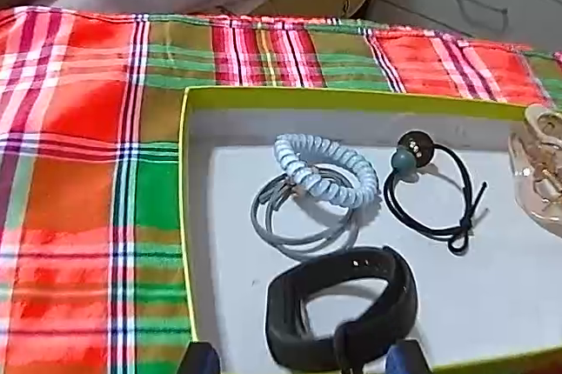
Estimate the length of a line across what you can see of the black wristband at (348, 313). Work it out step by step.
Real size ≈ 5.2 cm
Opposite edges: (265, 330), (417, 300)
Size in the image = √((417 − 265)² + (330 − 300)²) = 155 px
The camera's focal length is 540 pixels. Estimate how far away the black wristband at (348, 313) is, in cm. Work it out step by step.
Distance = focal length × real size ÷ size in the image = 540 × 5.2 ÷ 155 = 18.1 cm
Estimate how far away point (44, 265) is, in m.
0.204
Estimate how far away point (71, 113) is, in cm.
25.4
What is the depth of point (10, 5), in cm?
37.5
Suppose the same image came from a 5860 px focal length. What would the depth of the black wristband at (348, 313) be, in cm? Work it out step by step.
Distance = focal length × real size ÷ size in the image = 5860 × 5.2 ÷ 155 = 196.6 cm
